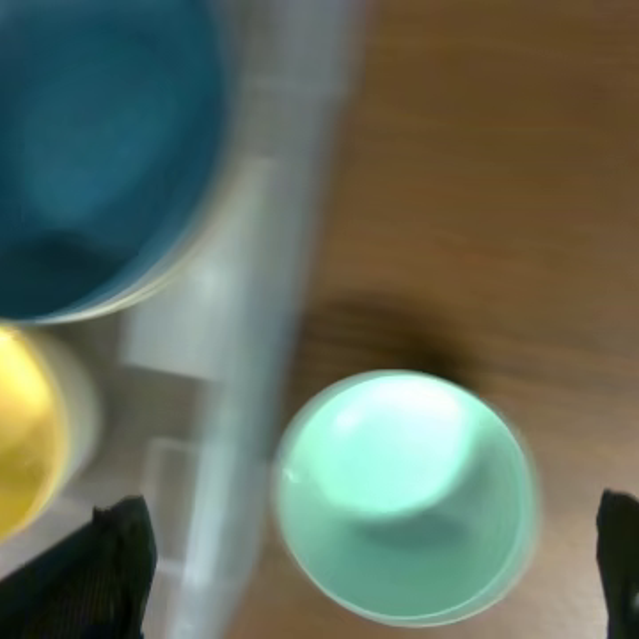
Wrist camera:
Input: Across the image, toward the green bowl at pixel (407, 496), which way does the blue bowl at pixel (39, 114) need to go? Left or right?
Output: right
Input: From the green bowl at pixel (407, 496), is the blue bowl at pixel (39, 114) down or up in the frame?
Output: up
